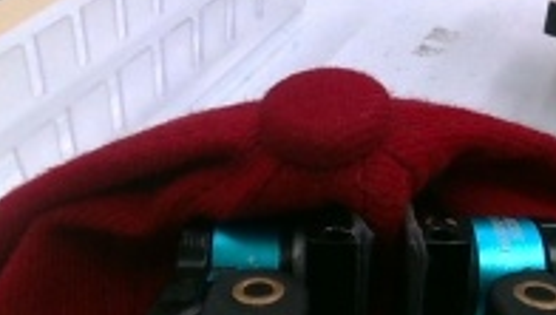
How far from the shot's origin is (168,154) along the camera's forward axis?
9.2 centimetres

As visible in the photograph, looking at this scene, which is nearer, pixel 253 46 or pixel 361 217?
pixel 361 217

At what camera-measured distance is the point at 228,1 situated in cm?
41.9

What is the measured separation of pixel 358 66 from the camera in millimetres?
471

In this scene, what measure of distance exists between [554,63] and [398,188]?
1.495 ft

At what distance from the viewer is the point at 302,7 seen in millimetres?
527

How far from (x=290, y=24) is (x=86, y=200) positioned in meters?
0.435

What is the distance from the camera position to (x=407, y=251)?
0.084m

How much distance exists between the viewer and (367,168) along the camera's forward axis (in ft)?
0.289

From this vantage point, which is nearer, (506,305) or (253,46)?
(506,305)

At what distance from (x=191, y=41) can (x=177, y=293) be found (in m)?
0.331

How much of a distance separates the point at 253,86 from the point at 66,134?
157 millimetres

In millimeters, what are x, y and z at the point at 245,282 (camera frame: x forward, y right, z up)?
(75, -4, -15)

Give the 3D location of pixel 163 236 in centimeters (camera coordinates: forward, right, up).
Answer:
(9.4, -1.7, -1.2)

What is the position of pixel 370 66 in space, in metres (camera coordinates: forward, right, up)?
(0.472, 0.071, 0.070)

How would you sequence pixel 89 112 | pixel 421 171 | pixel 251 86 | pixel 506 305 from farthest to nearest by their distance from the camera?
pixel 251 86 → pixel 89 112 → pixel 421 171 → pixel 506 305

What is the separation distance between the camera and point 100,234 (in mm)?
95

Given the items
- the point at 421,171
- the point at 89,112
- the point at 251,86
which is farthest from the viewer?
the point at 251,86

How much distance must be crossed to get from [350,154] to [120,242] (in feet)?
0.123

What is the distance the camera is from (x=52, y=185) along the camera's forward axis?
9.5cm

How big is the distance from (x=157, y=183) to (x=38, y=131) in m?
0.239

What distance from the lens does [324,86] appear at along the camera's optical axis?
95 millimetres

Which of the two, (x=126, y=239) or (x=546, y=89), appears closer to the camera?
(x=126, y=239)
